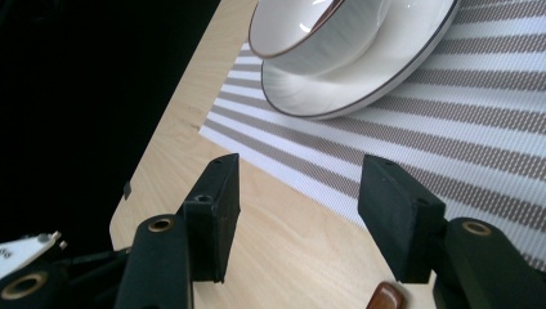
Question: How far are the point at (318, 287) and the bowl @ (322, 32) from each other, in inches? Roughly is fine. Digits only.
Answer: 7

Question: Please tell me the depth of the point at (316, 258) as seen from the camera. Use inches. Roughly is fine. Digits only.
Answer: 8

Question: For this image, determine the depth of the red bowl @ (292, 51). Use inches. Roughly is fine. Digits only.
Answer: not in this picture

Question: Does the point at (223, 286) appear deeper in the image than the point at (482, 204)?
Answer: yes

